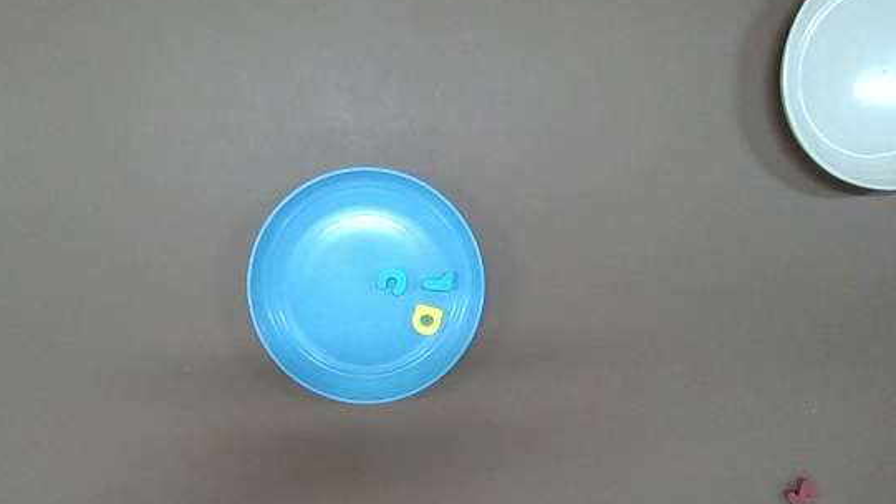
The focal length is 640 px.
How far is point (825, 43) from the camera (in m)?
0.525
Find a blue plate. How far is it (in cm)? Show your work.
Pixel: (368, 264)
Endpoints: (247, 285), (484, 285)
Size in pixels = 484 − 247 = 237 px
Actual size ≈ 19.8 cm
Depth = focal length × actual size ÷ size in pixels = 640 × 19.8 ÷ 237 = 53.5 cm
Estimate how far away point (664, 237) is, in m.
0.555
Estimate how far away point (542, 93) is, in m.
0.534
